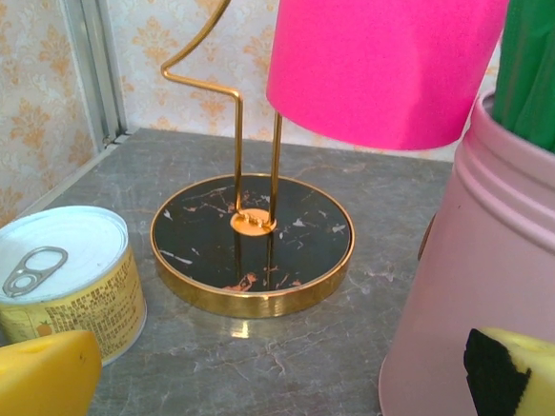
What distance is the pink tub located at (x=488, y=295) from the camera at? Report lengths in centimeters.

11.6 centimeters.

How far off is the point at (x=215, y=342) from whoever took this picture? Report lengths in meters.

0.222 meters.

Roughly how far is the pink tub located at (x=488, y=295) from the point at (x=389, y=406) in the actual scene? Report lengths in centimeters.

9.8 centimeters.

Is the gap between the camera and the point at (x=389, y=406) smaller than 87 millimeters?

No.

